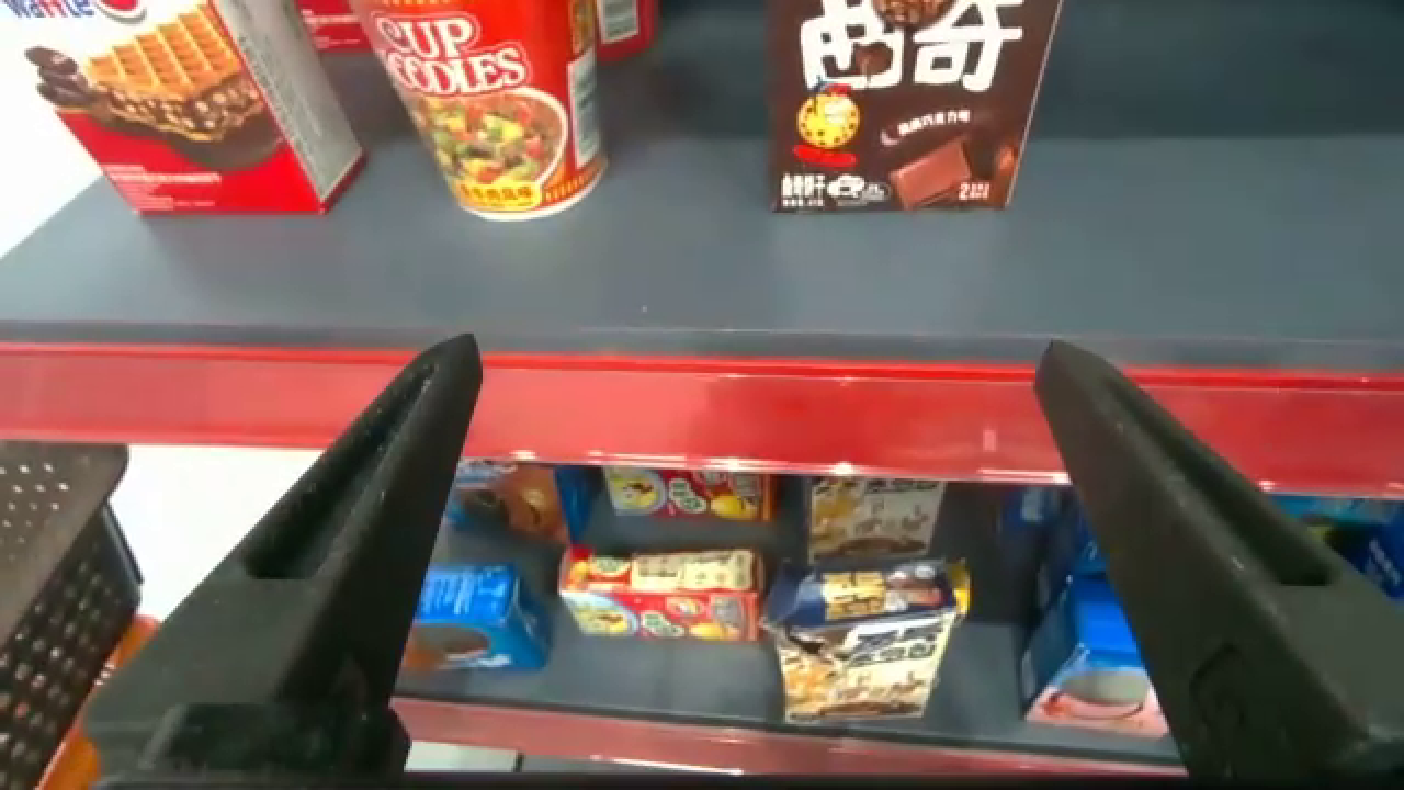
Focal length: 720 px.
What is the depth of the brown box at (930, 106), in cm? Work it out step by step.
Actual span ≈ 8.2 cm
Edges: (771, 106), (1034, 106)
Span in the image = 1034 - 771 = 263 px
Depth = focal length * actual span / span in the image = 720 * 8.2 / 263 = 22.4 cm
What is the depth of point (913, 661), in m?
0.43
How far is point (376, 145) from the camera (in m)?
0.32
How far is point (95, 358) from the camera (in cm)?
25.0
